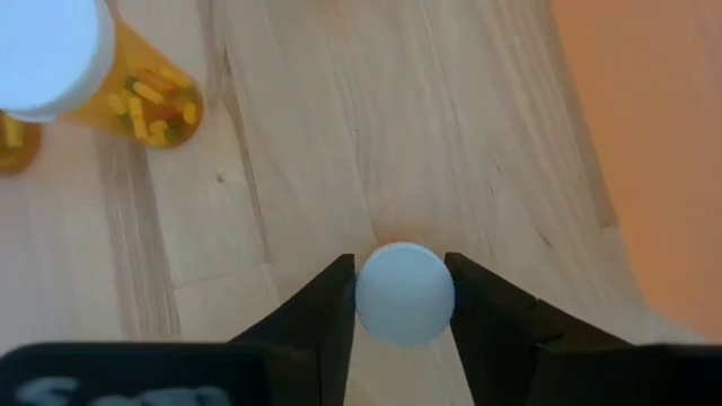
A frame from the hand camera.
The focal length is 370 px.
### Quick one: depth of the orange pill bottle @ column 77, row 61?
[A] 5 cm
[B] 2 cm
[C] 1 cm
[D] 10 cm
[D]

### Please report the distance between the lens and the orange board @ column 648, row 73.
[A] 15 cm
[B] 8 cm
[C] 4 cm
[A]

